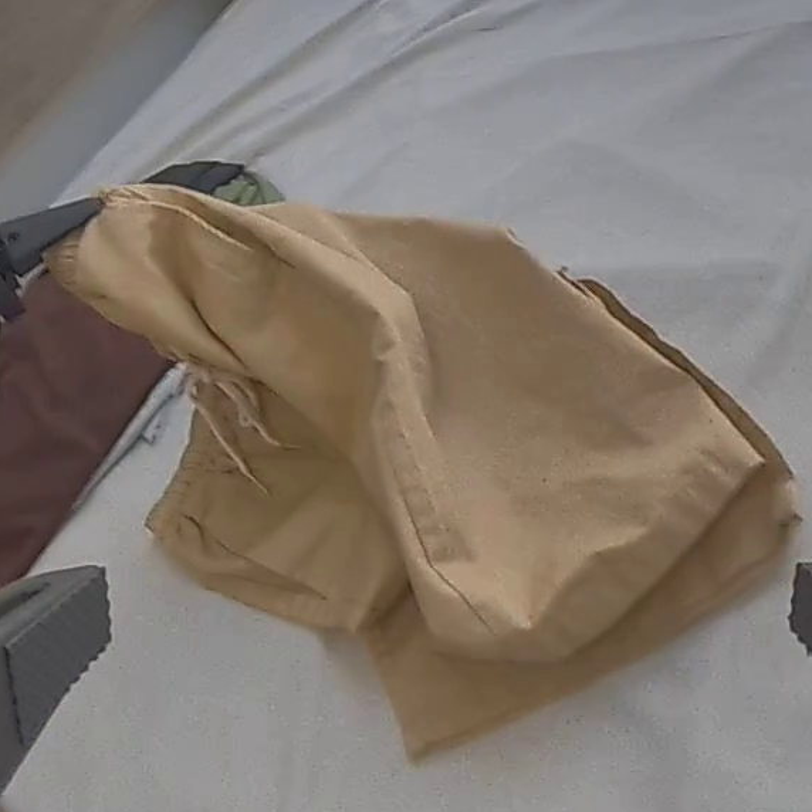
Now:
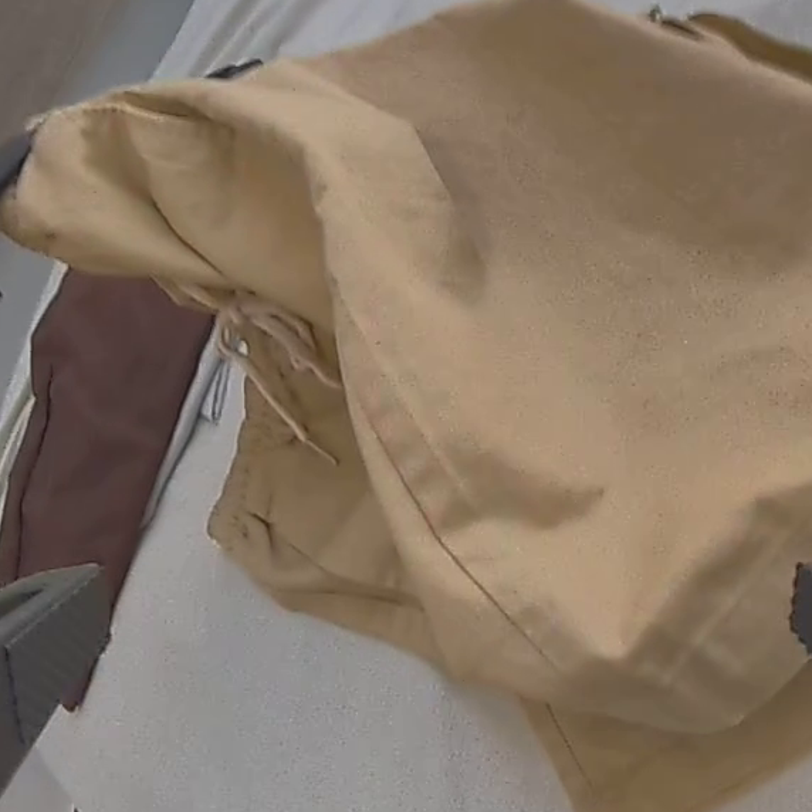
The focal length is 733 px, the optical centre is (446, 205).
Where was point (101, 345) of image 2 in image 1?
[62, 357]
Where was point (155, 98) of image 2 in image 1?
[222, 216]
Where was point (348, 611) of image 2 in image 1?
[254, 593]
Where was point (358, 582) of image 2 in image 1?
[277, 574]
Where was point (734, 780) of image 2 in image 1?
[502, 712]
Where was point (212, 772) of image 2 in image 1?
[112, 703]
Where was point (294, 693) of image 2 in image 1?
[200, 647]
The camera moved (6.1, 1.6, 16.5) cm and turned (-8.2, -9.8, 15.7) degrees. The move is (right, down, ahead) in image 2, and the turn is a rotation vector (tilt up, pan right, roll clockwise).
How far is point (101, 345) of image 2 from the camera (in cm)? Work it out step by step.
Same point in image 1: (62, 357)
Lens distortion: too large to triangulate
Estimated depth ≈ 52.1 cm
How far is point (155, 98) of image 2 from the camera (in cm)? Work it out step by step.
Same point in image 1: (222, 216)
Lens distortion: too large to triangulate
Estimated depth ≈ 31.6 cm
